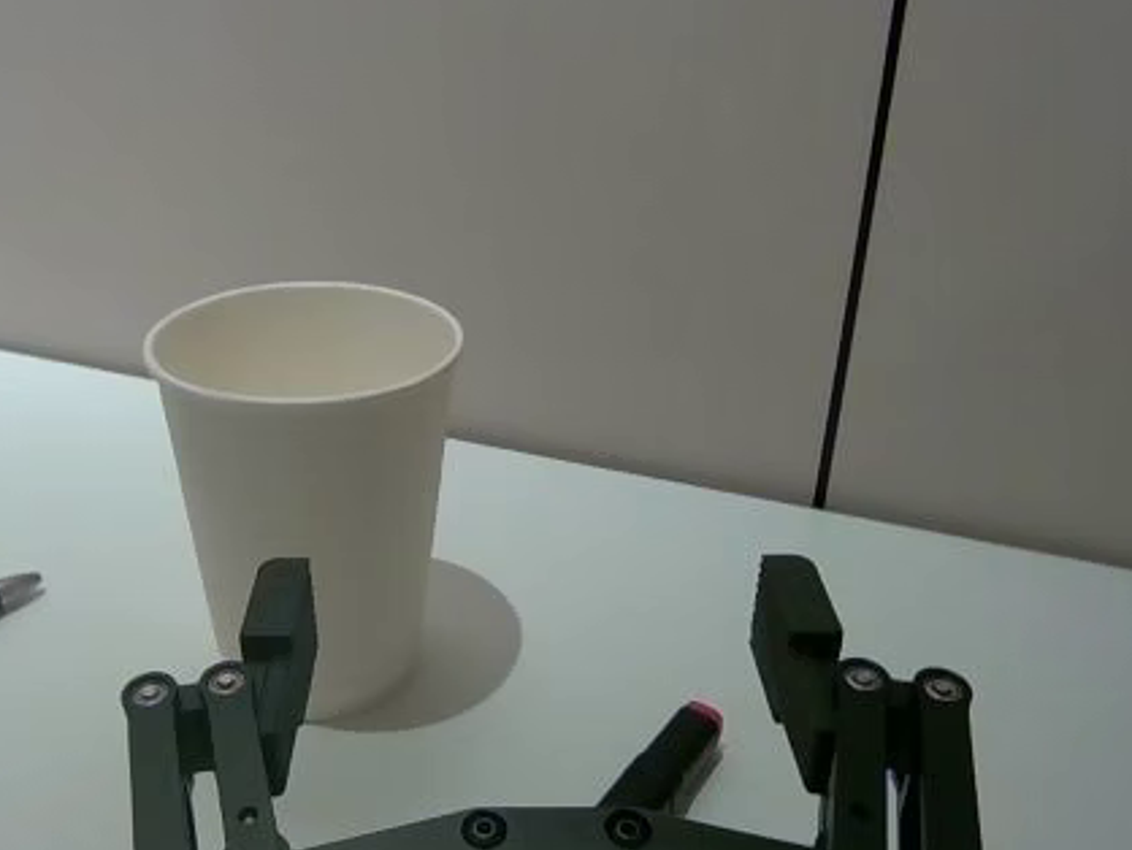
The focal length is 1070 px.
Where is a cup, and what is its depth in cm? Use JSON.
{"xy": [261, 442], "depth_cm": 26.9}
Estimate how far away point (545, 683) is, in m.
0.339
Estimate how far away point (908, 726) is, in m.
0.145
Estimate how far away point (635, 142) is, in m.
0.413
